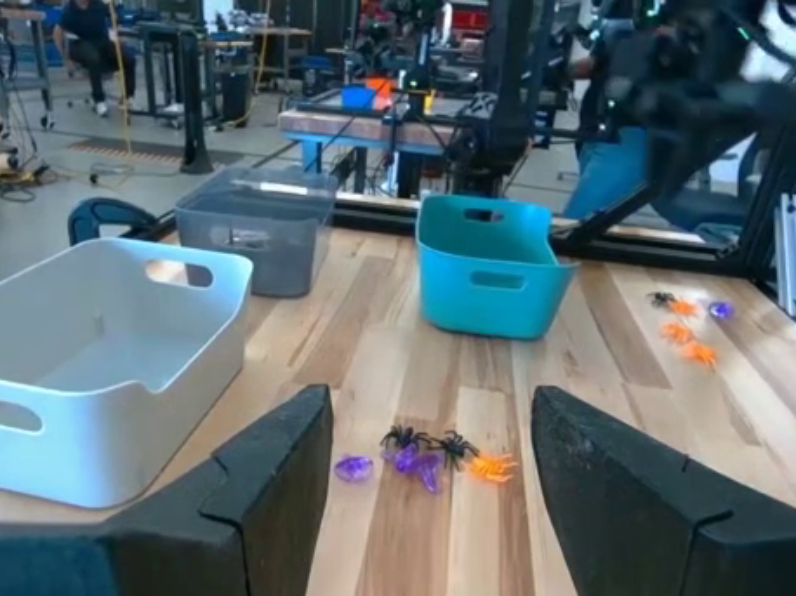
Please say which is farther from the gripper's fingertips: the black spider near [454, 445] or the white bin near [63, 376].
a. the white bin
b. the black spider
-> a. the white bin
Down or up in the picture: which way must the teal bin near [496, 278] go to end up at the black spider?
a. down
b. up
-> a. down
The white bin near [63, 376] is fixed in place; which horizontal direction should the teal bin near [496, 278] be shifted to reach it?
a. left
b. right
-> a. left
